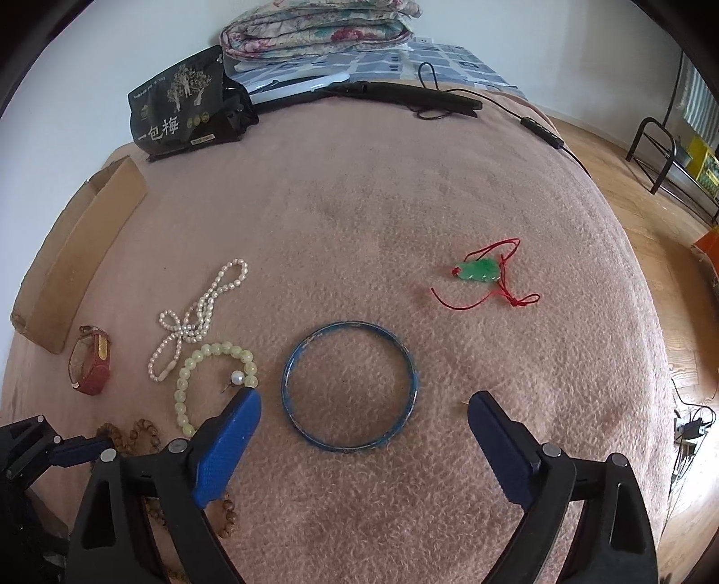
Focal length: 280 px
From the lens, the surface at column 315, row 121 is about 11.6 in away.
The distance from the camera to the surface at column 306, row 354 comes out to 5.8 in.
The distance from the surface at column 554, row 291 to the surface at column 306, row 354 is 6.5 in.
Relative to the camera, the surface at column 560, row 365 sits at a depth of 5.1 in.
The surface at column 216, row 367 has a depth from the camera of 5.9 in.
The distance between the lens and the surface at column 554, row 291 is 6.0 in.
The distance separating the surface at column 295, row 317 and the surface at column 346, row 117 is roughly 11.4 in.
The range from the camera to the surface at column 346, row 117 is 11.5 in.
